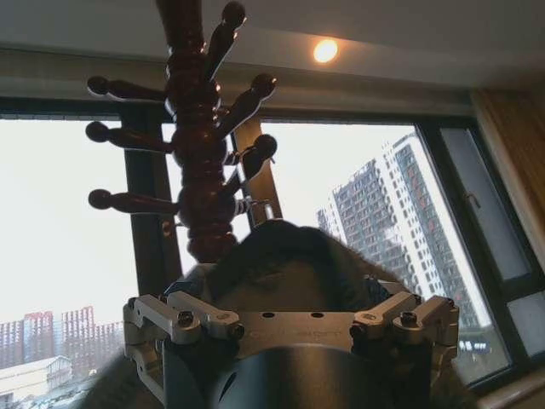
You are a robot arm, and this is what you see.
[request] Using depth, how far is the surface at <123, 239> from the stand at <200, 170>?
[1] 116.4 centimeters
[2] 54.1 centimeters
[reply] [1]
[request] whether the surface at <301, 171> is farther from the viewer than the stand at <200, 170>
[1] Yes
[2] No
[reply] [1]
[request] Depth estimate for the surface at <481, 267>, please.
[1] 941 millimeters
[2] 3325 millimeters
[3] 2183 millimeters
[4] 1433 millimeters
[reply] [3]
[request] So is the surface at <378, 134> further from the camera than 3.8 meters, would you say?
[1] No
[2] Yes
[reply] [1]
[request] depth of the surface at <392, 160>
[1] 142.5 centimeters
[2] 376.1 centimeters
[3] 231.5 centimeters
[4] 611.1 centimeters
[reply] [3]
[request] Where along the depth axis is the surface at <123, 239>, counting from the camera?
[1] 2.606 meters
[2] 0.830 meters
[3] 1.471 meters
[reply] [3]
